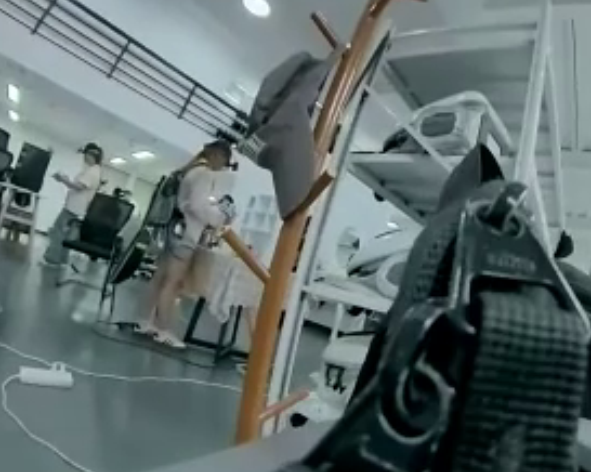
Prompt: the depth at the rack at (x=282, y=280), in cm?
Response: Its depth is about 48.2 cm.

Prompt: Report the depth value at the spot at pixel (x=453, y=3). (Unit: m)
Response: I'd estimate 1.453 m.

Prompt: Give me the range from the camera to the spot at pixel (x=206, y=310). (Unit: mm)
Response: About 2723 mm.

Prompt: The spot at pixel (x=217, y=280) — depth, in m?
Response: The spot at pixel (x=217, y=280) sits about 2.194 m away.

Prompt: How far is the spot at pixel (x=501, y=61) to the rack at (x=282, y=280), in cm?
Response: approx 94.9 cm

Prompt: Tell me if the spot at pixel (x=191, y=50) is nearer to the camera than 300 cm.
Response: nope

